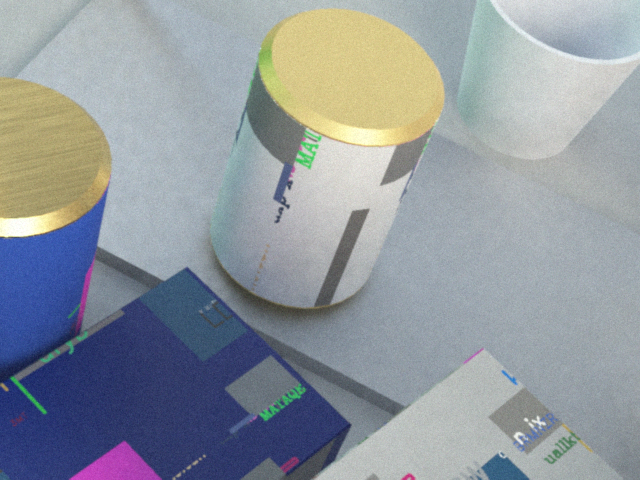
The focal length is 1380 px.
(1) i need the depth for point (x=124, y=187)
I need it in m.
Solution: 0.606 metres
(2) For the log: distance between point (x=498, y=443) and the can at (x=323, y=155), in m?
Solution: 0.166 metres
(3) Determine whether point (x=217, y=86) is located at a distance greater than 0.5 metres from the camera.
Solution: Yes
